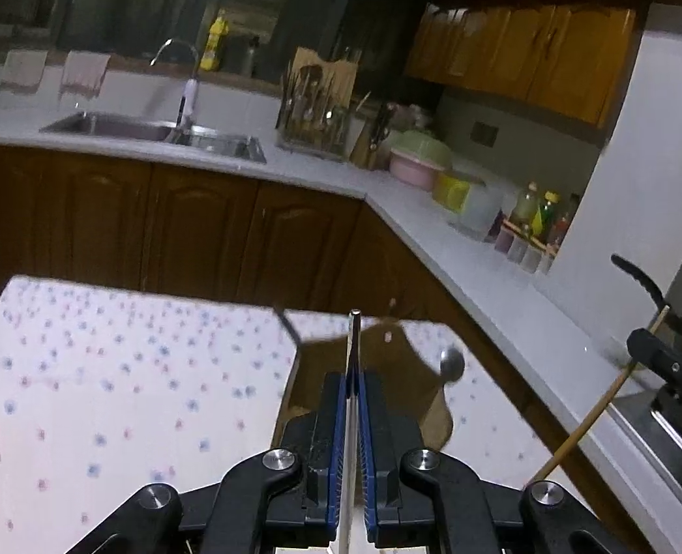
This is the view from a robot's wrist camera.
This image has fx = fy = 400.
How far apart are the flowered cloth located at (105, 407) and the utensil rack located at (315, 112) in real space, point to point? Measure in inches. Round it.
About 55 in apart.
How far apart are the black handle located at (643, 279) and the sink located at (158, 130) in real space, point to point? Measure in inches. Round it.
About 64 in apart.
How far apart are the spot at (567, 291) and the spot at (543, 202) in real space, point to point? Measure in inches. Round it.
About 16 in apart.
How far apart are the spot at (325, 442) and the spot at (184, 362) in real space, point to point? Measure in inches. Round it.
About 17 in apart.
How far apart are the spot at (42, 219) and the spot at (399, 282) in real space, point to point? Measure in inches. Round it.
About 46 in apart.
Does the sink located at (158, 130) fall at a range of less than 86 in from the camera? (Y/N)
Y
